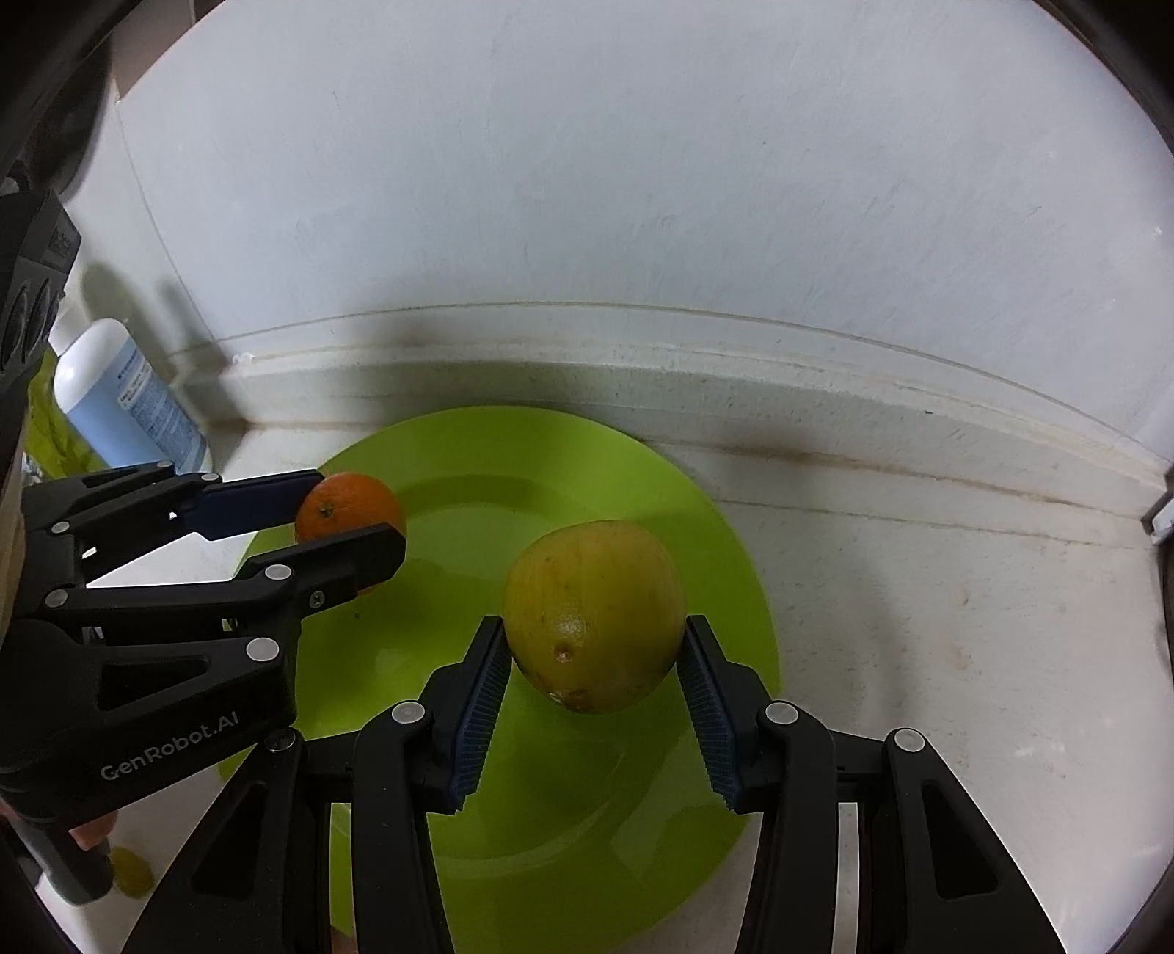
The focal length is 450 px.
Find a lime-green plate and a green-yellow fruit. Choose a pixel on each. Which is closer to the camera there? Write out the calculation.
Lime-green plate: pixel (593, 823), depth ≈ 11.4 cm
Green-yellow fruit: pixel (593, 614), depth ≈ 9.2 cm
Depths: 9.2 < 11.4
Answer: green-yellow fruit
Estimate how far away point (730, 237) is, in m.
0.13
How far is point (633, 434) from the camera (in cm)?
20.4
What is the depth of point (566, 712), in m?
0.14
